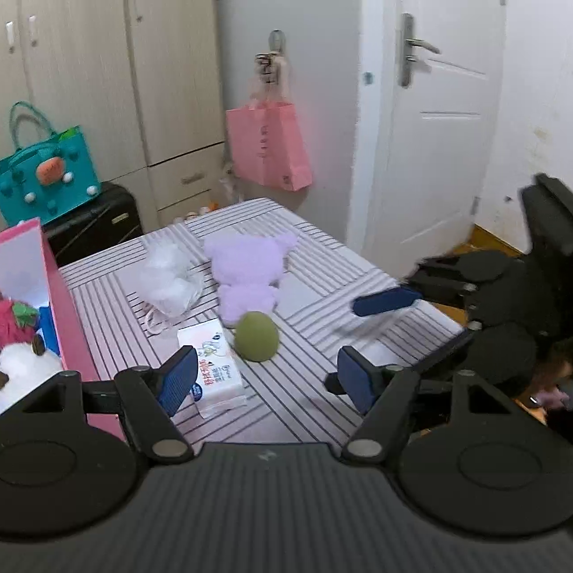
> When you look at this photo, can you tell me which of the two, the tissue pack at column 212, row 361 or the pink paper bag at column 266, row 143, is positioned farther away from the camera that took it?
pink paper bag
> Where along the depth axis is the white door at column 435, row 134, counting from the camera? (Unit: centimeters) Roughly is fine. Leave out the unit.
97
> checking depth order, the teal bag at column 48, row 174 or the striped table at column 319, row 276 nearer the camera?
striped table
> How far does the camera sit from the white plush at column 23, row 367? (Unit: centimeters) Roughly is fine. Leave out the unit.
20
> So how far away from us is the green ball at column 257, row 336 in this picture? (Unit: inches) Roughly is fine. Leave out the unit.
11
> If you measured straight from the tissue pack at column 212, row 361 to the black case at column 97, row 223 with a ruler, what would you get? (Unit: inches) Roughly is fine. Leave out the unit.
30
